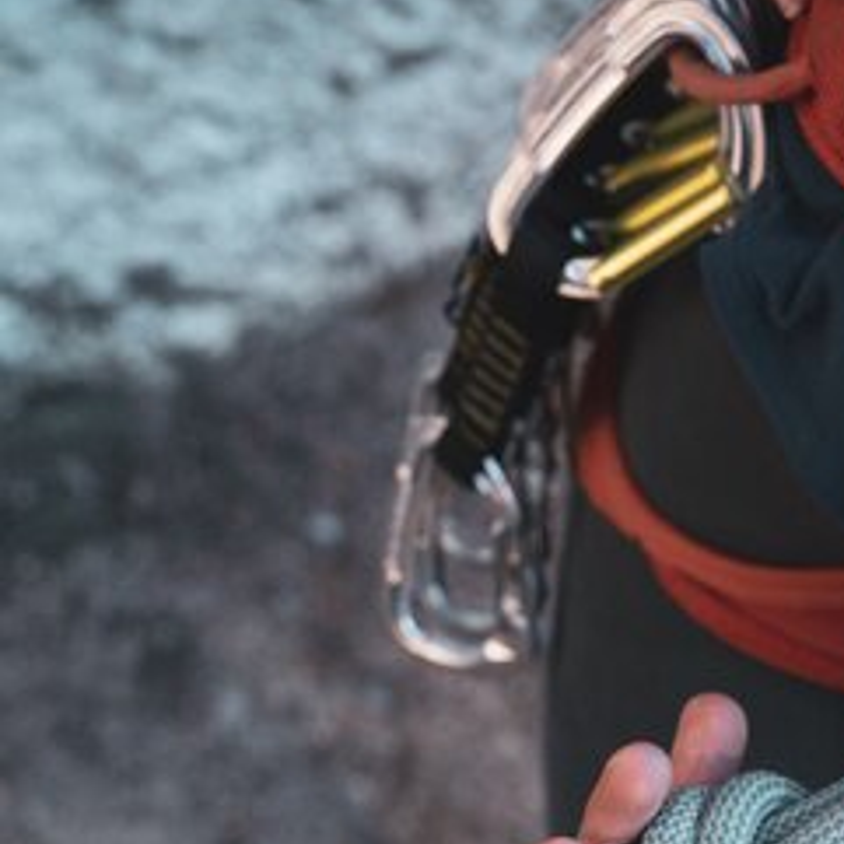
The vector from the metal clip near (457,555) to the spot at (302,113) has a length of 39 centimeters.
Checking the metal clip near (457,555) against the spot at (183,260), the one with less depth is the metal clip near (457,555).
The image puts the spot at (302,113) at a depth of 151 centimeters.
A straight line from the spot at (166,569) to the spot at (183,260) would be 15 centimeters long.
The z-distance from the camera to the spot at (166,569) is 145 centimeters.
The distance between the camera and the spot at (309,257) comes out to 152 centimeters.
